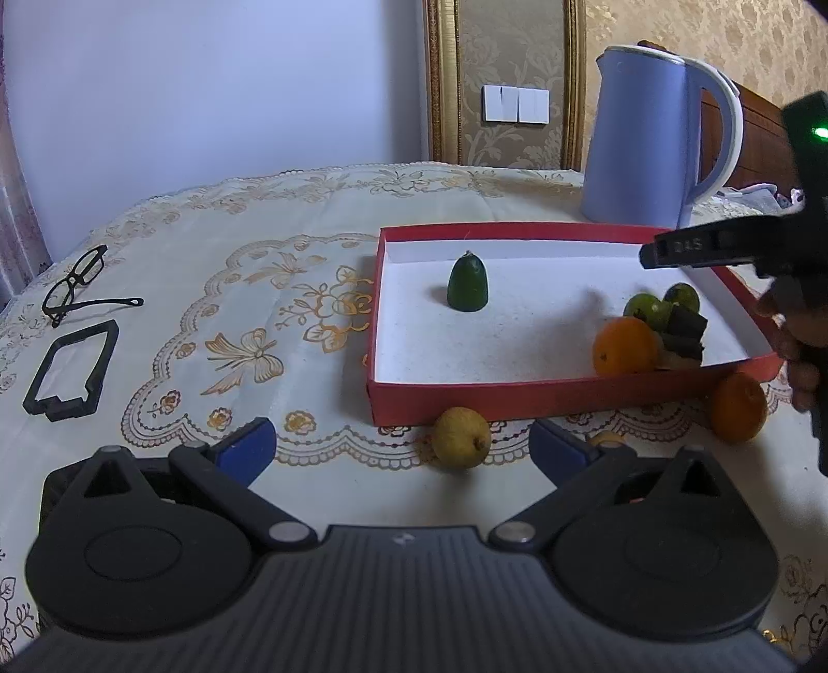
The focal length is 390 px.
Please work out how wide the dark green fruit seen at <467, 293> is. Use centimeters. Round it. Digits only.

3

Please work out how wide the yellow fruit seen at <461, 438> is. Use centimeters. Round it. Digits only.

3

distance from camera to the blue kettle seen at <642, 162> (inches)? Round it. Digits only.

13

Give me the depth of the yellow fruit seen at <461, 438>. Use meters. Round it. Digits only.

0.17

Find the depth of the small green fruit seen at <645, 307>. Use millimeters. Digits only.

227

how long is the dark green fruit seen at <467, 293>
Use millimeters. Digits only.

44

